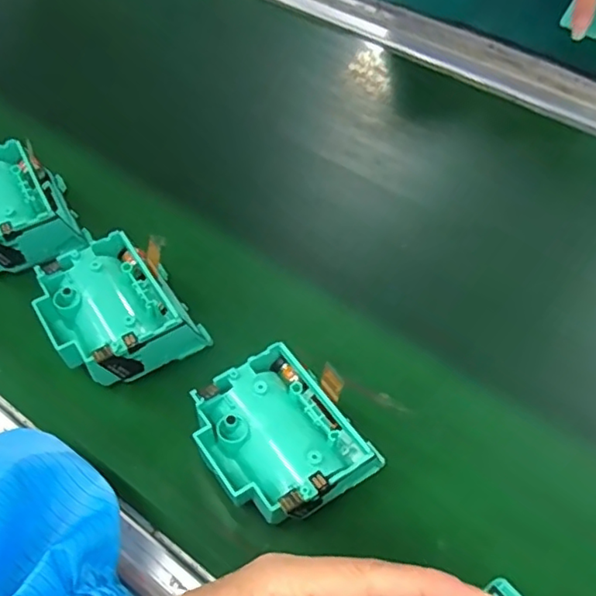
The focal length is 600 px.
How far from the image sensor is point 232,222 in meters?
1.245

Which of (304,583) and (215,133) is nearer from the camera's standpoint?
(304,583)

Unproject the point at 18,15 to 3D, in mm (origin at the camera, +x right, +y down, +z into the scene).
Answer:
(-523, -519, 1141)

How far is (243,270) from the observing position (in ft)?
4.206

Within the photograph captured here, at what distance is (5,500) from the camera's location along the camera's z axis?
0.216 metres

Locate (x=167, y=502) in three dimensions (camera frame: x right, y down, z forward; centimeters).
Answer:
(-7.1, 11.1, 30.4)

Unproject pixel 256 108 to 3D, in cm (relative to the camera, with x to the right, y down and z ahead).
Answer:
(-7.9, -32.4, 110.0)

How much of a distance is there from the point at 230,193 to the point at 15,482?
3.355 ft

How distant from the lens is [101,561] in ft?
0.748

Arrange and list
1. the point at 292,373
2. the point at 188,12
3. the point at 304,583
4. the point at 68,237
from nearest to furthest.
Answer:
the point at 304,583 → the point at 292,373 → the point at 68,237 → the point at 188,12

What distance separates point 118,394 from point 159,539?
0.279ft

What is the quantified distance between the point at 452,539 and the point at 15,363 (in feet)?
0.836

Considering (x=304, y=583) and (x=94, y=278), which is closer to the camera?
(x=304, y=583)

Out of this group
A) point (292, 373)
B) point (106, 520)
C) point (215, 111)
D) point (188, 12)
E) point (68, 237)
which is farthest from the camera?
point (215, 111)

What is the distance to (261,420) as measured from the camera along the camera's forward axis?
0.274 metres

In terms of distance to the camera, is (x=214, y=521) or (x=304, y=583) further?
(x=214, y=521)

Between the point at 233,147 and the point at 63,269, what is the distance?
863 mm

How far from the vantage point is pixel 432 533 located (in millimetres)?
283

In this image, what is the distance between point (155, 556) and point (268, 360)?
11.3 cm

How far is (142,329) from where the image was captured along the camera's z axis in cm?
30.8

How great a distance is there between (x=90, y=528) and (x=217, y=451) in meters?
0.077

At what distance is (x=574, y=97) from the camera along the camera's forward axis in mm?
488

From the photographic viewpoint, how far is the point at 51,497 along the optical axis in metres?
0.232
